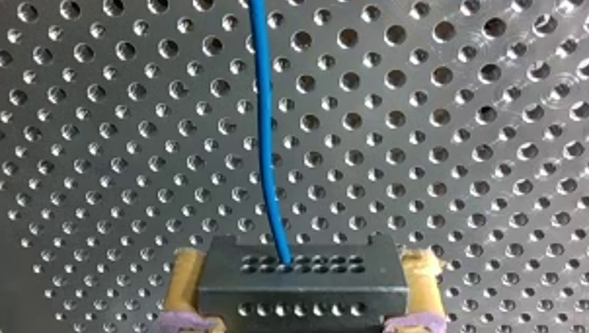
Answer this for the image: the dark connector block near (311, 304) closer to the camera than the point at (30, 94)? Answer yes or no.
yes
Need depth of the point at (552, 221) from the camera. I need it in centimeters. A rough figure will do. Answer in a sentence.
Seen from the camera, the point at (552, 221) lies at a depth of 30cm.
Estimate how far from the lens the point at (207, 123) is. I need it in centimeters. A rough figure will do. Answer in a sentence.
The estimated depth of the point at (207, 123) from the camera is 28cm.
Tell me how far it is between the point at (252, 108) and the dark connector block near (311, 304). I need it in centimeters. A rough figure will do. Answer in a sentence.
Going straight from the point at (252, 108) to the dark connector block near (311, 304) covers 18cm.
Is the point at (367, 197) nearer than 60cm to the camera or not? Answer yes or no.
yes
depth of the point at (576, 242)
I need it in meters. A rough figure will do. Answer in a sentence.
In this image, the depth of the point at (576, 242) is roughly 0.30m.
